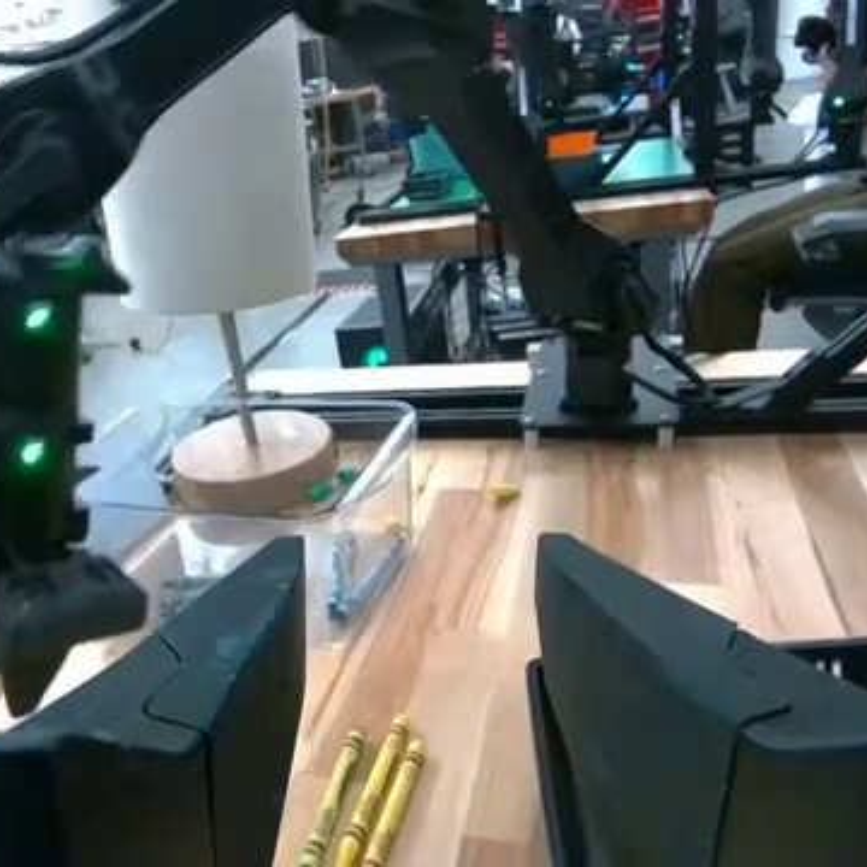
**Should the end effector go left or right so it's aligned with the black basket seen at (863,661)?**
Right

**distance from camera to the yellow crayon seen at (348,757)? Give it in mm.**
About 390mm

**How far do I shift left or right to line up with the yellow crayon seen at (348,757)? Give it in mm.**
Left: 15mm

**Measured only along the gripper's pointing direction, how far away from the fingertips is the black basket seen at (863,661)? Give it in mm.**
About 189mm

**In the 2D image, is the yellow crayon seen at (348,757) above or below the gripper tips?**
Below

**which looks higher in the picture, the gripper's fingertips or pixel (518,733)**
The gripper's fingertips

